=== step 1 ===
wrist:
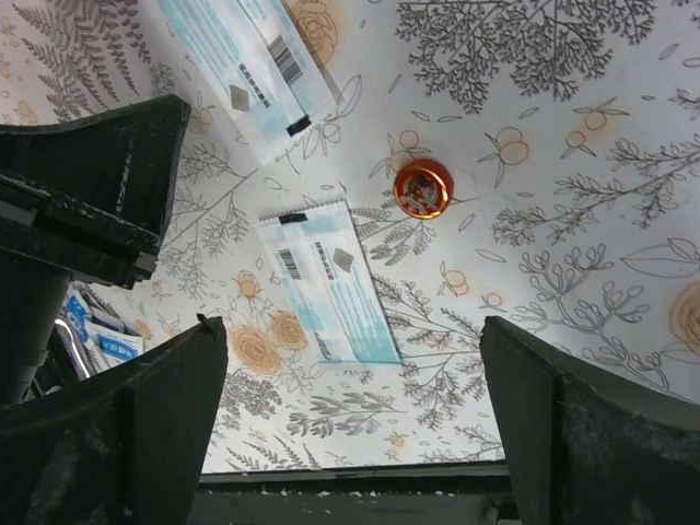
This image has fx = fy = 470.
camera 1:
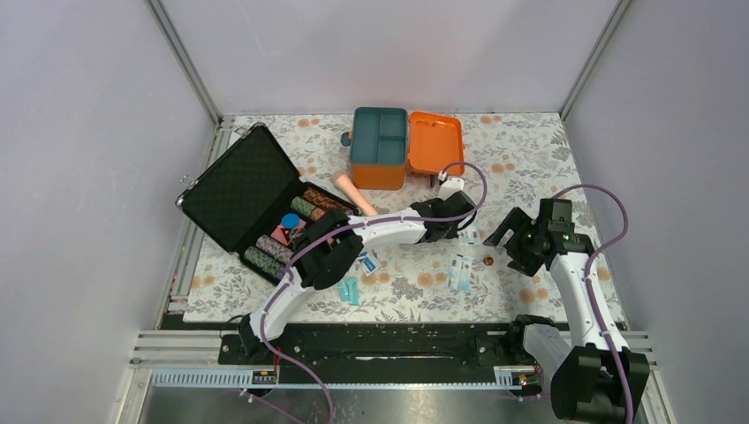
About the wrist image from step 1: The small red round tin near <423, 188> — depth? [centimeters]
The depth is 20.2 cm.
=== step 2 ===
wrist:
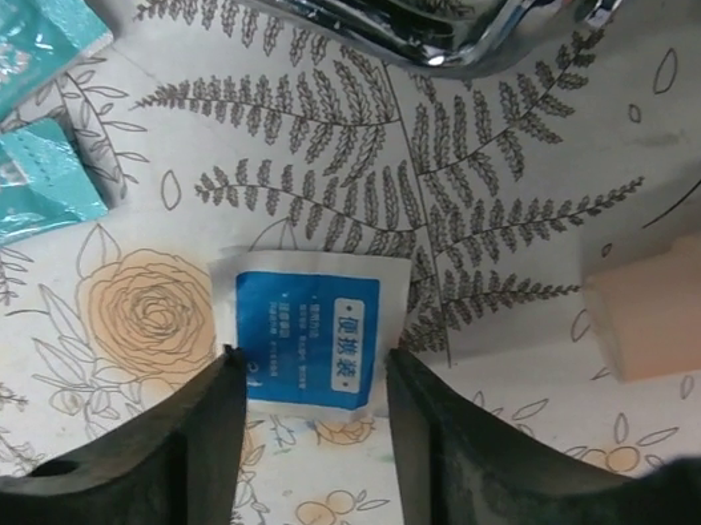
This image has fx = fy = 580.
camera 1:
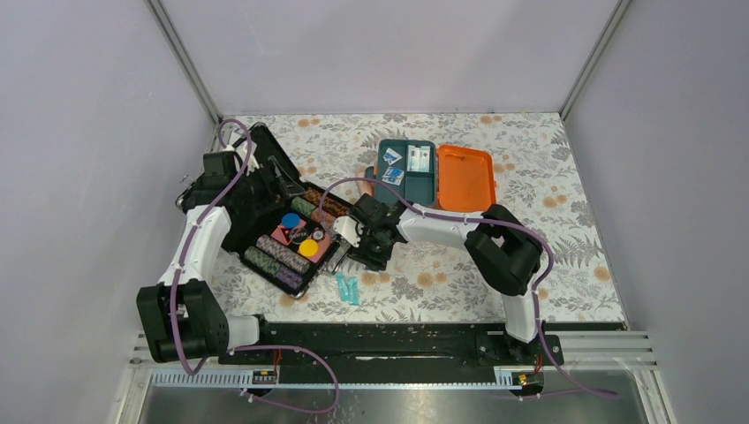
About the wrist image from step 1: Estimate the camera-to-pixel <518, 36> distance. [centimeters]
I'd estimate 16.6 cm.
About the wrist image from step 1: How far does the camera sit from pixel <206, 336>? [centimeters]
Depth: 12.8 cm.
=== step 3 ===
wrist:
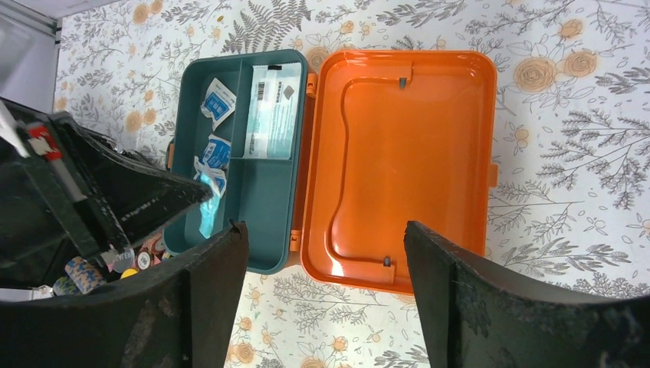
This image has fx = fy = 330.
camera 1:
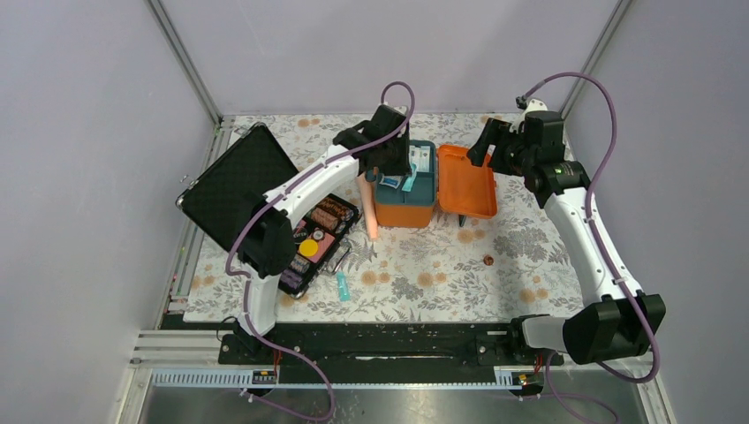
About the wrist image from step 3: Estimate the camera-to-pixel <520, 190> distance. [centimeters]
It's 34.7 cm away.
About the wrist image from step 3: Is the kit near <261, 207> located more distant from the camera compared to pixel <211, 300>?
yes
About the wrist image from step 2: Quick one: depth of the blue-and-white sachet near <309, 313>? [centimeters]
It's roughly 14.4 cm from the lens.
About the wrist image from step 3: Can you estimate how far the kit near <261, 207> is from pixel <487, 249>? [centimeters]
24.4 cm or so.
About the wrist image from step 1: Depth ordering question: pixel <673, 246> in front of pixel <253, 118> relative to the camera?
yes
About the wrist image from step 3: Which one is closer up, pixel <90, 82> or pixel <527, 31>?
Pixel <527, 31> is nearer the lens.
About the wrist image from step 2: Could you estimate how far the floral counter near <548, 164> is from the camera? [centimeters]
Depth: 13.0 cm.
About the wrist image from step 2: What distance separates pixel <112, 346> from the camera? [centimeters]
About 15.1 cm from the camera.
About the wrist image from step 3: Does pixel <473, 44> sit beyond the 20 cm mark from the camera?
yes
